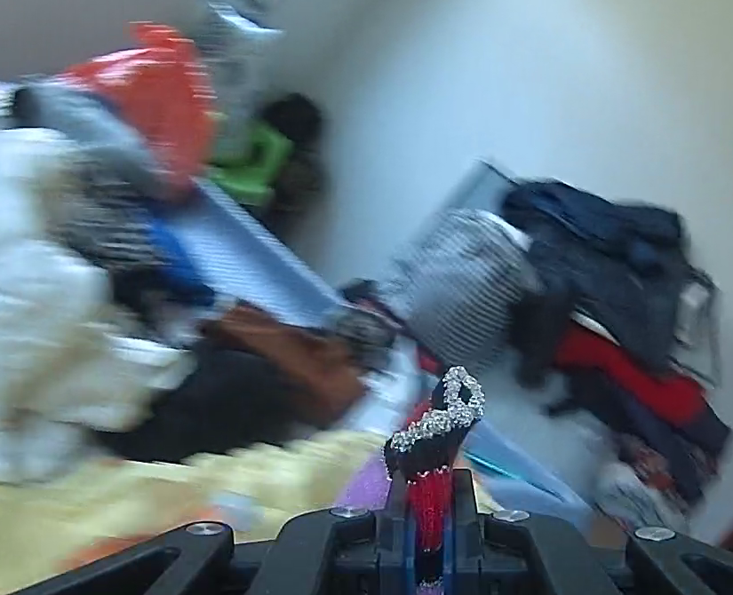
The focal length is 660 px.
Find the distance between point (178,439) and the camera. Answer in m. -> 0.63m
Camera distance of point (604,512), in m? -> 2.08m
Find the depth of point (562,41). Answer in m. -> 2.61m
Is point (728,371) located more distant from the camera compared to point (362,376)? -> yes
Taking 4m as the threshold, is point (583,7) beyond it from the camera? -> no
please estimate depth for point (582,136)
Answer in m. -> 2.56m
